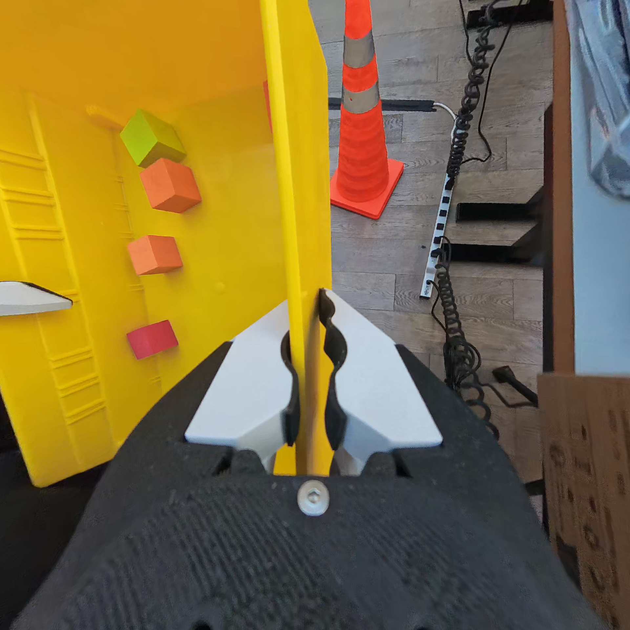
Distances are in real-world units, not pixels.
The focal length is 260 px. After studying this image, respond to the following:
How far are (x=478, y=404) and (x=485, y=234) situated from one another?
70.9 centimetres

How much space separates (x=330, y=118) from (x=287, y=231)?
1.647 m

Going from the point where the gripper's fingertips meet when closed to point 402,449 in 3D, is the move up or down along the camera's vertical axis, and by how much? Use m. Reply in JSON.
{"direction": "down", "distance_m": 0.046}

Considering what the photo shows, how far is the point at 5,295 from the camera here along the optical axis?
16.2 cm

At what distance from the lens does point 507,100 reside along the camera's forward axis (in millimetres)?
1223

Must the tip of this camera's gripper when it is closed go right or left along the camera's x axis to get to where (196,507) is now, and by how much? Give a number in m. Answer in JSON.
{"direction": "left", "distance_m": 0.022}

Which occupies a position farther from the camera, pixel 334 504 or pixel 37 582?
pixel 37 582

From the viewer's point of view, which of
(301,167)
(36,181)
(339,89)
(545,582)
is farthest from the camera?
(339,89)

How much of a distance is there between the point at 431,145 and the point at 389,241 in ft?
1.713

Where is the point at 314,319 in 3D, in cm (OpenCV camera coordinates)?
(0.0, 0.2, 12.1)

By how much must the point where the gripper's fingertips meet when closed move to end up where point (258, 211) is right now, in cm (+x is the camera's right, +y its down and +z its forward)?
(-4.1, -6.0, 3.8)

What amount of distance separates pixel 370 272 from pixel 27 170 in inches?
43.89

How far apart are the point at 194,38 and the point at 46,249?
0.168 meters

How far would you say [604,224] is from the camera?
0.942 feet

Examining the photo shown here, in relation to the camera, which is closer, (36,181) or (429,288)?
(36,181)

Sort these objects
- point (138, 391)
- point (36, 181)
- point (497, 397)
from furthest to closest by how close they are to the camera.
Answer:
point (497, 397), point (138, 391), point (36, 181)

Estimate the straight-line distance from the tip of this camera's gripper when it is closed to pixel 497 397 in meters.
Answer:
1.134

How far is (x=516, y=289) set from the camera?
1.066 m

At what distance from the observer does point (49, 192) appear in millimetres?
184

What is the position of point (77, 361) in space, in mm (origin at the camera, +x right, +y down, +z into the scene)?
(-185, 36, 206)

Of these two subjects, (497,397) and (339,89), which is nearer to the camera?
(497,397)

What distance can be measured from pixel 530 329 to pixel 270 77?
128.0 cm

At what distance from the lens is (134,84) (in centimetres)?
17.7

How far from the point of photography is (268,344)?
3.70 inches

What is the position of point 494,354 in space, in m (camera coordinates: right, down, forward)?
(0.702, 0.156, 1.035)

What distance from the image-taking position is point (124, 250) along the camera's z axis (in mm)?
227

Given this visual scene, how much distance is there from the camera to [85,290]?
0.208m
